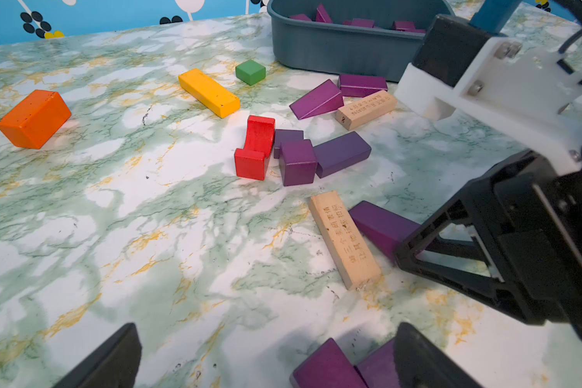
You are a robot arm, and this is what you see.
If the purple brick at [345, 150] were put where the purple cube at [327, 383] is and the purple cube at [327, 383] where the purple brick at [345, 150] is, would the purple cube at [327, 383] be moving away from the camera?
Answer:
Yes.
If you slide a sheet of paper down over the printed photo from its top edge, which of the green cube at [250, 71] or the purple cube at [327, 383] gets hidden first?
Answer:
The green cube.
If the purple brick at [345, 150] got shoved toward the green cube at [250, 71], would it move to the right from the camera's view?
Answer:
No.
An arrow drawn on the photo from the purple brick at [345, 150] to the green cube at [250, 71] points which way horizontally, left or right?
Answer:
Left.
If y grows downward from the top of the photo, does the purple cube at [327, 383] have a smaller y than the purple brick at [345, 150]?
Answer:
No.
